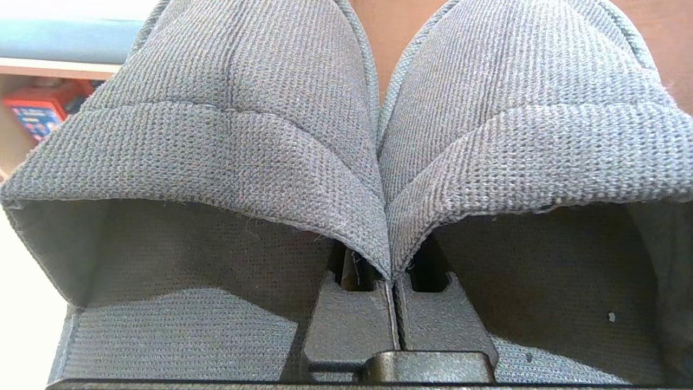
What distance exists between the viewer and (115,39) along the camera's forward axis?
1.969 feet
